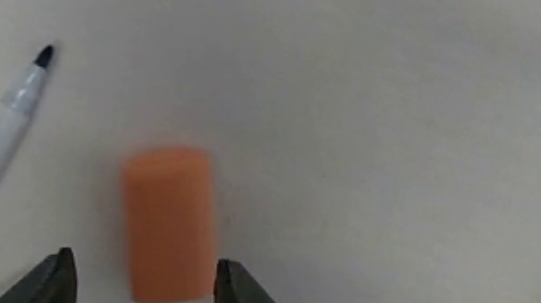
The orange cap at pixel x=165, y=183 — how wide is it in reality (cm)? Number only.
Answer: 2.4
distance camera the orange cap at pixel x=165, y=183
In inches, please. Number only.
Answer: 7.2
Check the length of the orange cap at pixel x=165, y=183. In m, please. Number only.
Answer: 0.042
